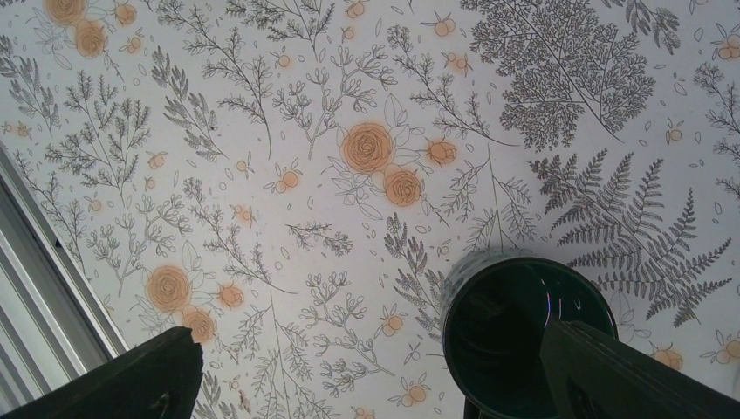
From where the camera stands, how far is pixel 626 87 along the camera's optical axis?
0.264m

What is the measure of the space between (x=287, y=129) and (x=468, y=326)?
0.204 metres

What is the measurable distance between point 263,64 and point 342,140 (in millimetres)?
89

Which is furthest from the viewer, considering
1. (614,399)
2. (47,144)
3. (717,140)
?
(47,144)

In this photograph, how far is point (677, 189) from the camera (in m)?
0.262

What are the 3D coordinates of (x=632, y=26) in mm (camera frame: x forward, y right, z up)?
(263, 185, 132)

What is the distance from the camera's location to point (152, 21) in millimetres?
308

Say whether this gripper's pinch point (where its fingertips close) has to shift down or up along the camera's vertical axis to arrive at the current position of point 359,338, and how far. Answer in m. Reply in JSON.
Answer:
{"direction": "down", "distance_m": 0.064}

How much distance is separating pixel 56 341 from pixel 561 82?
46.5cm

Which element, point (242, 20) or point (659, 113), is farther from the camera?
point (242, 20)

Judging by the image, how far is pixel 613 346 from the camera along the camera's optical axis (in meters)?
0.077

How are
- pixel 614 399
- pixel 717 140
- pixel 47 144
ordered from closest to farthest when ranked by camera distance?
pixel 614 399, pixel 717 140, pixel 47 144

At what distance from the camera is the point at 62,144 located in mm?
321

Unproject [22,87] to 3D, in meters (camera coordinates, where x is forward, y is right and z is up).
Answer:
(0.324, -0.305, 0.109)

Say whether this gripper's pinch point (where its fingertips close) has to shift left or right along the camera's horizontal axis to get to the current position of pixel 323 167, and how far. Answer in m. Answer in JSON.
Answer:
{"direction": "left", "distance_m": 0.040}

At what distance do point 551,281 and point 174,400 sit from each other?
23.2cm

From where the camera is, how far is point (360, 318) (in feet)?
0.960

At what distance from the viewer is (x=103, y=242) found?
1.045ft

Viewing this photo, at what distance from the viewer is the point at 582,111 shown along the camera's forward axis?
0.881 ft

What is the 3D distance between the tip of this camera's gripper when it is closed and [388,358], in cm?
21.1

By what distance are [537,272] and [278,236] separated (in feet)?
0.643

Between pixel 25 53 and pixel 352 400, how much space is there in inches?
15.94

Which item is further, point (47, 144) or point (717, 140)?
point (47, 144)

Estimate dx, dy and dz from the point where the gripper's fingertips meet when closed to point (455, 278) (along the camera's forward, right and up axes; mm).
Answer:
(178, 59, -14)

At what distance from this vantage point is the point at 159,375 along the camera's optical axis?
0.259ft

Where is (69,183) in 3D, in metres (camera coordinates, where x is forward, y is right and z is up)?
(0.321, -0.262, 0.025)

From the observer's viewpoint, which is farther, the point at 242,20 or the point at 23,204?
the point at 23,204
